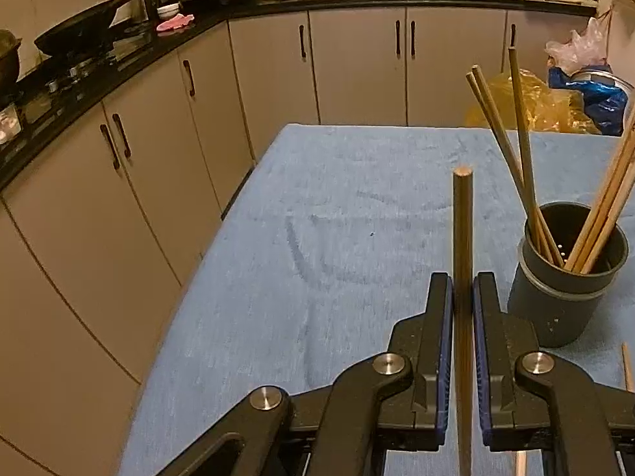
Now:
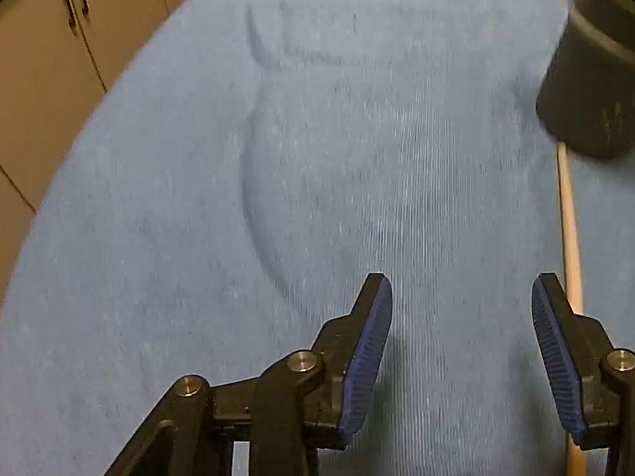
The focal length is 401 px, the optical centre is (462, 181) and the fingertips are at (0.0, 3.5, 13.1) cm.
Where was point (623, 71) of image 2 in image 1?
[558, 300]
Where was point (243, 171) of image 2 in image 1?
[308, 368]
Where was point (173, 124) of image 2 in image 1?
[250, 327]
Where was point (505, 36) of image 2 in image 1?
[489, 237]
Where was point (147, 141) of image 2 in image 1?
[233, 337]
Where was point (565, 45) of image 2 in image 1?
[520, 280]
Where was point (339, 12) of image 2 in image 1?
[360, 228]
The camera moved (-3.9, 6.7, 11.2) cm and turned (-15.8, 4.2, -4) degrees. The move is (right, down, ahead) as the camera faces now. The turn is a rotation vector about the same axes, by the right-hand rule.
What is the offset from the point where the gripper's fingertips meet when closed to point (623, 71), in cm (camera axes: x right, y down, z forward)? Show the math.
Same point in image 1: (558, 300)
Lens distortion: too large to triangulate
Depth by eye ≈ 18.8 cm
Right of the camera ≈ 8.2 cm
Down from the camera ≈ -5.6 cm
Offset = (right, down, depth) − fingertips = (8.2, -5.6, 18.8) − (0.0, 3.5, 13.1) = (8.2, -9.1, 5.7) cm
Is that point where the fingertips would close? no
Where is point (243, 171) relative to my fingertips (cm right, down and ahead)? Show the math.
Same point in image 1: (308, 368)
Lens distortion: too large to triangulate
Depth by eye ≈ 19.0 cm
Right of the camera ≈ -11.6 cm
Down from the camera ≈ -0.5 cm
Offset = (right, down, depth) − fingertips = (-11.6, -0.5, 19.0) − (0.0, 3.5, 13.1) = (-11.6, -4.0, 5.9) cm
Is that point where the fingertips would close? no
